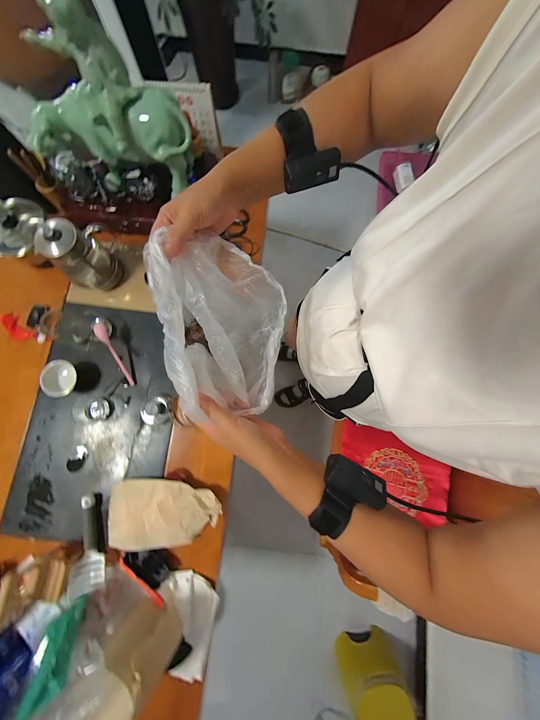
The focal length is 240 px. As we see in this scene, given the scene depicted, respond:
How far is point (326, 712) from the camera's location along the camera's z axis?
1.09m

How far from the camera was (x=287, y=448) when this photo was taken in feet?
1.01

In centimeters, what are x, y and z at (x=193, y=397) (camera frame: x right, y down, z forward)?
(-8.9, 4.3, 27.1)

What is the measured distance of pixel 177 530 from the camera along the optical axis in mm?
548

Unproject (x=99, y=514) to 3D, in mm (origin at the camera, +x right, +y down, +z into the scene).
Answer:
(-419, 380, 577)

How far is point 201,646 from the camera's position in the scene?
537 millimetres

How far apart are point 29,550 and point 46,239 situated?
0.73 metres

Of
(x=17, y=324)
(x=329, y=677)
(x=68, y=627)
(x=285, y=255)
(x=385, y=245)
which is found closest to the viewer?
(x=385, y=245)

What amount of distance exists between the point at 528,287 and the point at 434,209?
93mm

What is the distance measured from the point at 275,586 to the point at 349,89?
186.3 centimetres

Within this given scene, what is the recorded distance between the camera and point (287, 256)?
1.61 meters

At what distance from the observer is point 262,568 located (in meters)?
1.34

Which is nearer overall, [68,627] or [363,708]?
[68,627]

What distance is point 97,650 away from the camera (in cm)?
41.3

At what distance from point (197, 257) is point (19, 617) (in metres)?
0.85

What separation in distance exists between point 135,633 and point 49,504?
0.35m

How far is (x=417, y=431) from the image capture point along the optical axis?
244 mm

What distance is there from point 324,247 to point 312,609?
203.2 centimetres

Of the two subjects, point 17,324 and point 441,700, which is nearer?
point 17,324

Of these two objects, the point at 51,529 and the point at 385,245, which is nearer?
the point at 385,245

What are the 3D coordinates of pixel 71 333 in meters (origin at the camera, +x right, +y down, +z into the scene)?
(-0.536, -0.070, 0.634)

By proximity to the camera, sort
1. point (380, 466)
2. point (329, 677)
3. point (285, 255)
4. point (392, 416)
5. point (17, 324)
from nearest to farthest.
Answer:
point (392, 416)
point (17, 324)
point (380, 466)
point (329, 677)
point (285, 255)

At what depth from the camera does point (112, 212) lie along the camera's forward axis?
0.63 meters
